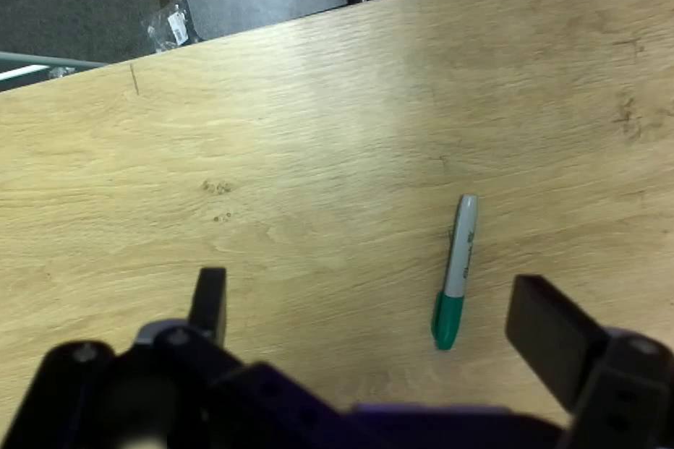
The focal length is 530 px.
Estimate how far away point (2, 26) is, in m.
1.335
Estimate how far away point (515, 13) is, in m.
0.398
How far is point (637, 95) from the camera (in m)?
0.407
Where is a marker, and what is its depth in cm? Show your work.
Position in the image: (456, 268)
Opposite edges: (440, 350), (471, 195)
Apparent size = sqrt((471 - 440)**2 + (350 - 195)**2) = 158 px
Actual size ~ 13.7 cm
Depth = focal length * actual size / apparent size = 530 * 13.7 / 158 = 46.0 cm
